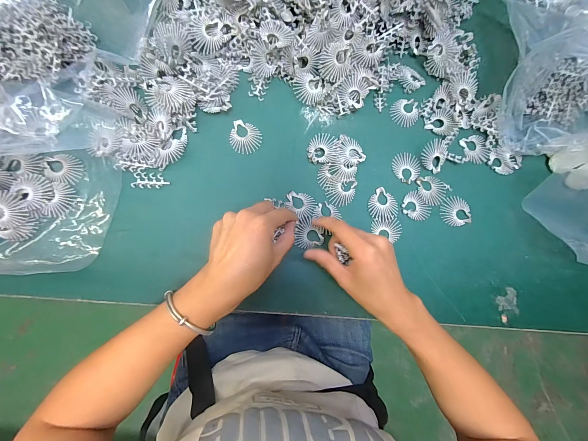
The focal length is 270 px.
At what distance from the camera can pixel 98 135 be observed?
0.329 metres

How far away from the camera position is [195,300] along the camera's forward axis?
25.8cm

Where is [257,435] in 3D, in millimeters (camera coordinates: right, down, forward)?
(-29, 171, 217)

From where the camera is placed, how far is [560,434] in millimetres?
1115

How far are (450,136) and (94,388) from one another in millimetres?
498

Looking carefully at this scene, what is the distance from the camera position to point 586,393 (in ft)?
3.861

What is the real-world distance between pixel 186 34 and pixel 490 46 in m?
0.452

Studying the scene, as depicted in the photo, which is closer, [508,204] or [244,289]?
[244,289]

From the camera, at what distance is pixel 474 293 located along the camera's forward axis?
36.4 cm

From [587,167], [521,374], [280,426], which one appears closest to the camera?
[280,426]

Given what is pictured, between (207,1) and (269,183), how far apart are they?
25.6 centimetres

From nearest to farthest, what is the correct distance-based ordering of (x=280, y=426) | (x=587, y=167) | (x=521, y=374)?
(x=280, y=426), (x=587, y=167), (x=521, y=374)

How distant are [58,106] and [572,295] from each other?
0.689 metres

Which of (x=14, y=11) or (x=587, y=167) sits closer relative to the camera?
(x=14, y=11)

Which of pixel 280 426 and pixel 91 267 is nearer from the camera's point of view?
pixel 280 426

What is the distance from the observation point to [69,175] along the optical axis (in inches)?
12.74

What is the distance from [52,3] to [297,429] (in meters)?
0.535

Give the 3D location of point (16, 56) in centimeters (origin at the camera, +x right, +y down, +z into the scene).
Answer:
(-29.9, -17.7, 29.5)

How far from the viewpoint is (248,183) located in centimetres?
35.9

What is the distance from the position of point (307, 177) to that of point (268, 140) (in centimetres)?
7.1

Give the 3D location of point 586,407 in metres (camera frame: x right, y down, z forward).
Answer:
(1.262, 0.809, 1.180)

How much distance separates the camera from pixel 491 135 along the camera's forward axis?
0.388 m

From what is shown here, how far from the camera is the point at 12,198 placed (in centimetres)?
30.0
